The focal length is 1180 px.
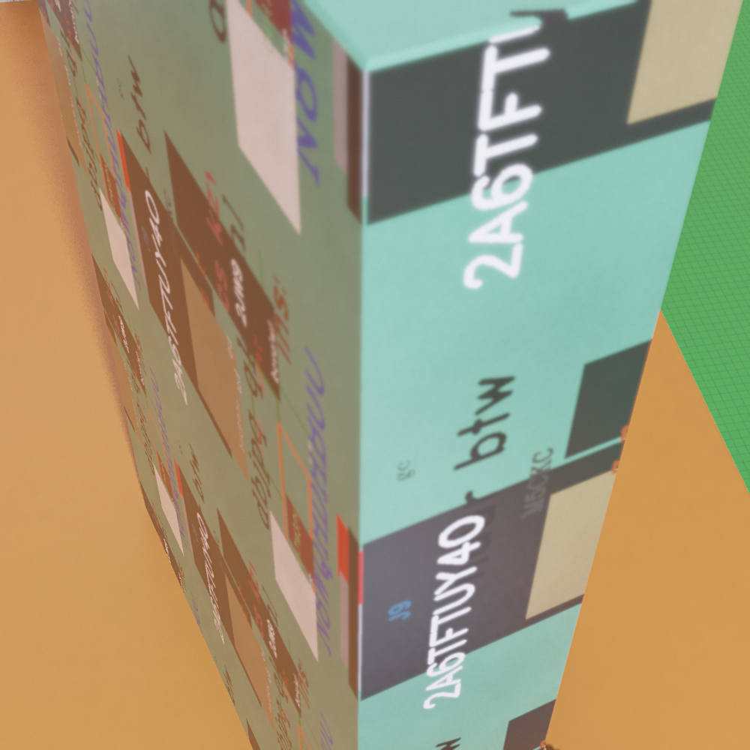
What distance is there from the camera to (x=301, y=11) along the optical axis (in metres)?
0.132

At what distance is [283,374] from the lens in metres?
0.193

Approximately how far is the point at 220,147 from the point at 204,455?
12.4 centimetres

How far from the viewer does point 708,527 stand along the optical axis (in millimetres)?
461

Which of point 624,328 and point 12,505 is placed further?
point 12,505

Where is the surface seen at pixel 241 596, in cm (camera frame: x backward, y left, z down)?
(-31.1, 3.5, 5.8)

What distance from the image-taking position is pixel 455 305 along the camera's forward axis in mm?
154

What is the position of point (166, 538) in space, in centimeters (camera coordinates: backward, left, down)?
(-43.0, 7.6, 6.0)

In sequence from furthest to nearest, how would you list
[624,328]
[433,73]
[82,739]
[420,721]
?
[82,739], [420,721], [624,328], [433,73]

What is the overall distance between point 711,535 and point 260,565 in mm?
246

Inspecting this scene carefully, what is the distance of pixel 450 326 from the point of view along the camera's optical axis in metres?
0.157

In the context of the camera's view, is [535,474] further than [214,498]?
No

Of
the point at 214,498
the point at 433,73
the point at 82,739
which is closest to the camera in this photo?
the point at 433,73

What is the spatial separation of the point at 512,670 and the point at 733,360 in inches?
59.59

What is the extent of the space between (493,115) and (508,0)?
1.2cm

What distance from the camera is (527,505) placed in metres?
0.199

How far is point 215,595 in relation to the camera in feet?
1.174

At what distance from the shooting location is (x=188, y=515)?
1.166 feet

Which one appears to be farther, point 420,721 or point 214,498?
point 214,498

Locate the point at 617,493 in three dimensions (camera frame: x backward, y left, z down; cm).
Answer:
(-47.2, -9.7, 4.7)

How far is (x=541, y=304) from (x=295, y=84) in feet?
0.150

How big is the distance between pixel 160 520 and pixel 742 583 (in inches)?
8.58

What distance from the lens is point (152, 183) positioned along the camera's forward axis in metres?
0.242
